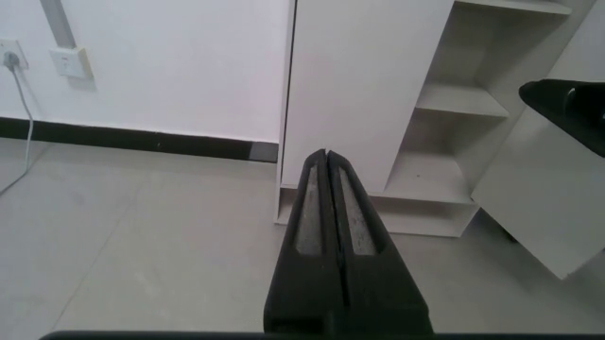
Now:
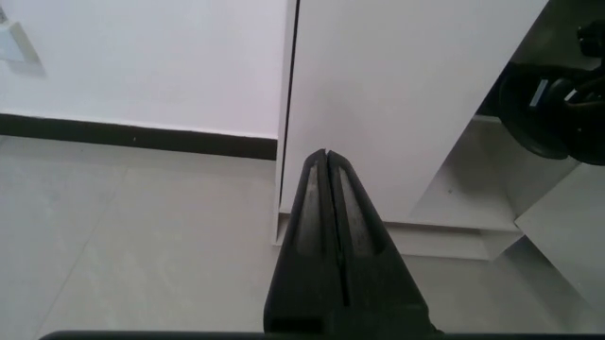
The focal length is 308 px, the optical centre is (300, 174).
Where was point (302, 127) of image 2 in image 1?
[300, 109]
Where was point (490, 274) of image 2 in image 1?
[457, 247]
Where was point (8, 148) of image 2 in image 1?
[55, 152]
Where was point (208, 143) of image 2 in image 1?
[221, 147]
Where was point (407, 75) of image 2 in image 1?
[369, 69]
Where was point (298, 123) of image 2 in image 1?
[296, 106]
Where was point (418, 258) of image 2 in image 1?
[397, 235]
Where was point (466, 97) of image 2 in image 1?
[410, 85]
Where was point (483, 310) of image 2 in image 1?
[452, 272]
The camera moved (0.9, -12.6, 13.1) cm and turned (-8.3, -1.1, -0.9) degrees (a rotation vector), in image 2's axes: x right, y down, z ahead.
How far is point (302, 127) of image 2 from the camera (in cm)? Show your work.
Match in image 1: (300, 109)
Lens distortion: small
With the camera's turn undone = (300, 109) rotated by (8.3, 1.1, 0.9) degrees = (307, 61)
Shift in y = 61 - 127 = -66 px
Pixels from centre = 61 - 174 = -113 px
Depth = (focal length × move down - pixels from centre × move ahead) / shift = (308 × (-12.6) - (-113) × 13.1) / (-66) = (-3880.8 - (-1480.3)) / (-66) = -2400.5 / (-66) = 36.4 cm
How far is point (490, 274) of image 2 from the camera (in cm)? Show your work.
Match in image 1: (457, 247)
Lens distortion: small
With the camera's turn undone = (457, 247) rotated by (8.3, 1.1, 0.9) degrees = (460, 204)
Shift in y = 204 - 274 = -70 px
Pixels from centre = 204 - 174 = 30 px
Depth = (focal length × move down - pixels from centre × move ahead) / shift = (308 × (-12.6) - 30 × 13.1) / (-70) = (-3880.8 - 393) / (-70) = -4273.8 / (-70) = 61.1 cm
